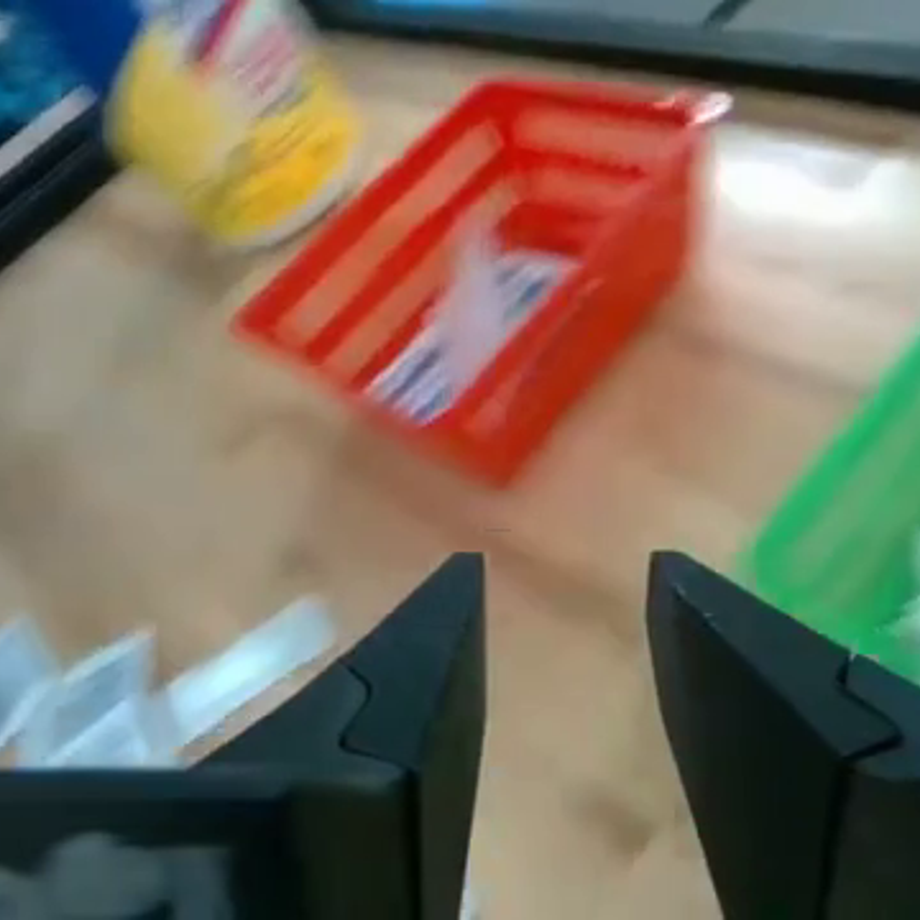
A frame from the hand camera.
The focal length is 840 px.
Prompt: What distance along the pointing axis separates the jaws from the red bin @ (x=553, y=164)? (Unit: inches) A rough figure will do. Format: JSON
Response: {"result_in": 11}

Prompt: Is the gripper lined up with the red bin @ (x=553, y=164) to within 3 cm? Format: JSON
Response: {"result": false}

